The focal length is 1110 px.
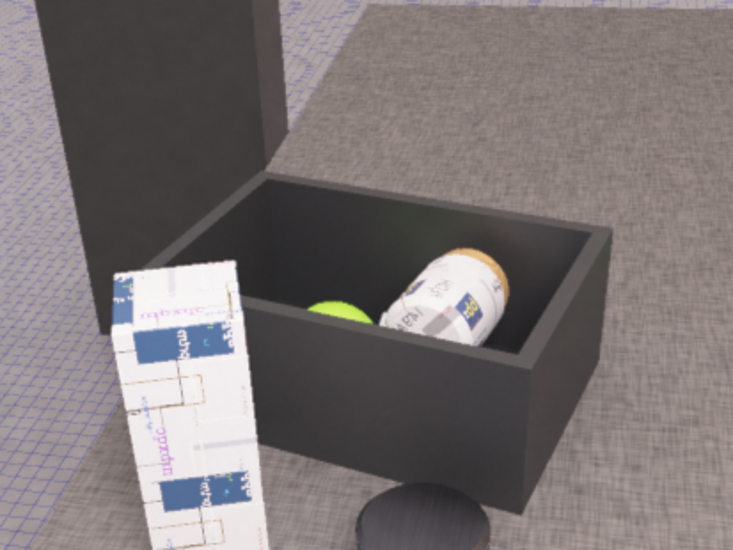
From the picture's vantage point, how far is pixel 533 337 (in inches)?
28.02

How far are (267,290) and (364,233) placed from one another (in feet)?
0.36

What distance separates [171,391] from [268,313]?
0.464ft

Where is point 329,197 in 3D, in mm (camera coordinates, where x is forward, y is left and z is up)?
(918, 31, 63)

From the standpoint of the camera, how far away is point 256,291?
0.95 m

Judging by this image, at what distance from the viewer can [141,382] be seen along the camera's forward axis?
24.23 inches

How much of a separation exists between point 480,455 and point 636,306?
301 mm

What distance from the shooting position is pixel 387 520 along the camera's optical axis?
68.9cm

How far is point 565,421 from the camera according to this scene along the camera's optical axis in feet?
2.68

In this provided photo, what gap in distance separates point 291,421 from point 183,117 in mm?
1384

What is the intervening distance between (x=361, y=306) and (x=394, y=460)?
21.9cm

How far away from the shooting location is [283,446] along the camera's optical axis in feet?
2.65

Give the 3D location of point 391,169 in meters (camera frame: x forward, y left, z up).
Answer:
(1.232, -0.027, 0.115)

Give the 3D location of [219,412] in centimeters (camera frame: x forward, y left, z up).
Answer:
(63.4, 8.5, -7.9)

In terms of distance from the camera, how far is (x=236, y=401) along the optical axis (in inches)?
24.92

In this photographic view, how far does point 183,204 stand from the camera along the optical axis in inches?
85.75

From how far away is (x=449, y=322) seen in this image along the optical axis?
78.3 centimetres
